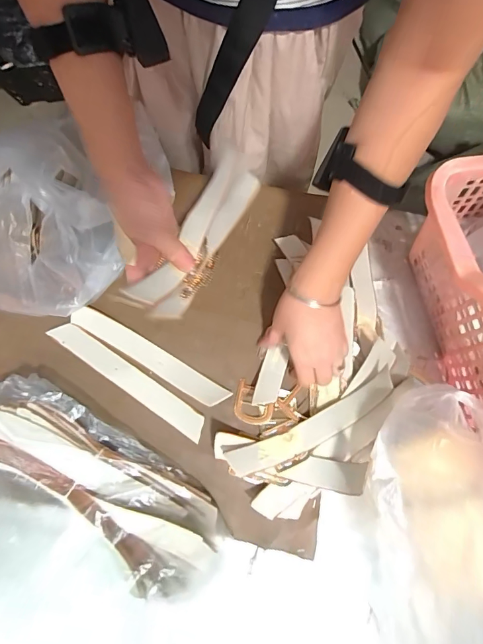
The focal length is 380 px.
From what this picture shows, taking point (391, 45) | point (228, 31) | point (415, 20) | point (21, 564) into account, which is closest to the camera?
point (415, 20)

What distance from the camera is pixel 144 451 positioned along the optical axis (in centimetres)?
48.1

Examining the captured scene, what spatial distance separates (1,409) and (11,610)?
0.627 ft

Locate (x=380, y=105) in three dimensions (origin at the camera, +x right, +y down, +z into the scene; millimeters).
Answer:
(120, -188, 306)

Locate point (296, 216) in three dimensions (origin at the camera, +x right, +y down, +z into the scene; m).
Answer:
(0.082, -0.161, 0.553)

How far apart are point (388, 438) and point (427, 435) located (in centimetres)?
3.9

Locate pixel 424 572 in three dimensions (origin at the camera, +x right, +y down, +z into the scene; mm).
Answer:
(163, 217, 380)

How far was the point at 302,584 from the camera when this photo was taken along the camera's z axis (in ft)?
1.57

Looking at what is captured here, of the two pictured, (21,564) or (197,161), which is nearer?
(21,564)

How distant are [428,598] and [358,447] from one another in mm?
130

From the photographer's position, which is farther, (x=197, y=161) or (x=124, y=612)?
(x=197, y=161)

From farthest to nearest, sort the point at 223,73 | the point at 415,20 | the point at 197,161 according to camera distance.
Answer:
the point at 197,161 > the point at 223,73 > the point at 415,20

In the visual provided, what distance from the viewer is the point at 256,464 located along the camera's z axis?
0.47 m

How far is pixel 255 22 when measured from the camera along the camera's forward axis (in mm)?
322

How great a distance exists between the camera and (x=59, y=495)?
0.44m

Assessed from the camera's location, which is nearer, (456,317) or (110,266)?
(456,317)

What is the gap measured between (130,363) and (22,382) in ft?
0.40

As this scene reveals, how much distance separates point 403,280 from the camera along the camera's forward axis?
0.54 metres

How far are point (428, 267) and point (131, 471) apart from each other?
42.7cm

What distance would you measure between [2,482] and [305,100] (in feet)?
1.82

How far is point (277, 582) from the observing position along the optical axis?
47.8 centimetres

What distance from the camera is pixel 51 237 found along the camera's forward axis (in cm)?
44.9

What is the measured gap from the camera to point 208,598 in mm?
467
